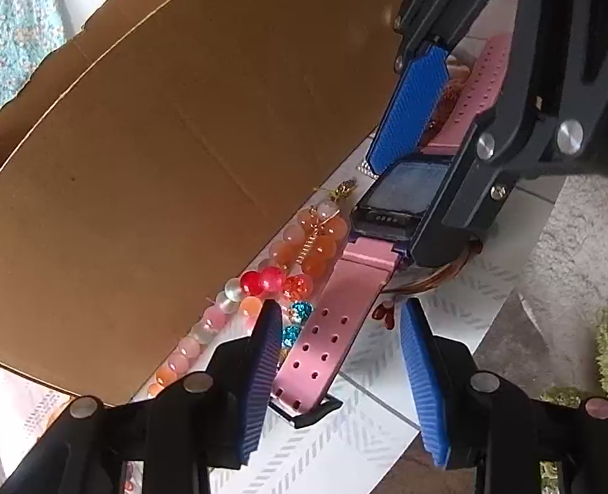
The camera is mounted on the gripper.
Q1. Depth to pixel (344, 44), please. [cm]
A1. 16.5 centimetres.

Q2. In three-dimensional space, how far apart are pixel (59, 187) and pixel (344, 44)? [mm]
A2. 137 millimetres.

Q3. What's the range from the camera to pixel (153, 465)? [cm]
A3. 5.8 centimetres.

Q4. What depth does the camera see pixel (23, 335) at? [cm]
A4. 13.1 centimetres.

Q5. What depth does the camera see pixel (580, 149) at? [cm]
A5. 6.0 centimetres.

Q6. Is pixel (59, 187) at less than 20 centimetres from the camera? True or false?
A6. True.

